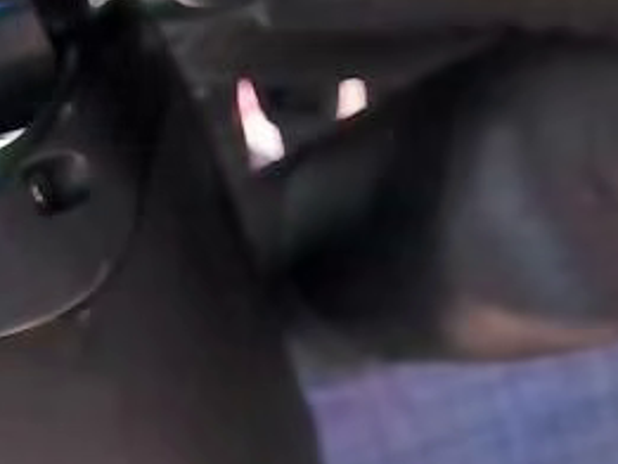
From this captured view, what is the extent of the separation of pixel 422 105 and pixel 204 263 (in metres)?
0.027

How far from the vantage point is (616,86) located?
0.070m

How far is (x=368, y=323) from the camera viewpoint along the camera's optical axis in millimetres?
79

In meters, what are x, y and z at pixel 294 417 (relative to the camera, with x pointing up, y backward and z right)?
(-0.020, -0.073, -0.002)

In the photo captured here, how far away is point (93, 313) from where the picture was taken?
6.0 cm

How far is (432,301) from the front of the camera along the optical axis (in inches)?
2.80

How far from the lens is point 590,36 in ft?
0.228

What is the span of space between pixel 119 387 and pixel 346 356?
0.031m

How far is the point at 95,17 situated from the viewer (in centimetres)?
6.4

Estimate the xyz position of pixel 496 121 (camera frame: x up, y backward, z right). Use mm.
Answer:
(10, -68, 17)

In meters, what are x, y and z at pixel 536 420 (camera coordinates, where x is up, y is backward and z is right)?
(-0.072, -0.267, 0.087)

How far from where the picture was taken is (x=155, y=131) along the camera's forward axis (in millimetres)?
64

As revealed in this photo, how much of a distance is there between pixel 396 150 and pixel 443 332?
19mm

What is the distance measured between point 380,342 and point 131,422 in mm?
29

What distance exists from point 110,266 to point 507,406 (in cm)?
23.1

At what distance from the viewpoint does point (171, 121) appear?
66 millimetres

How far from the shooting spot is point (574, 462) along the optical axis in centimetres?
26.8

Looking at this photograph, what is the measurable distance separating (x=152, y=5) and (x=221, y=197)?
19mm
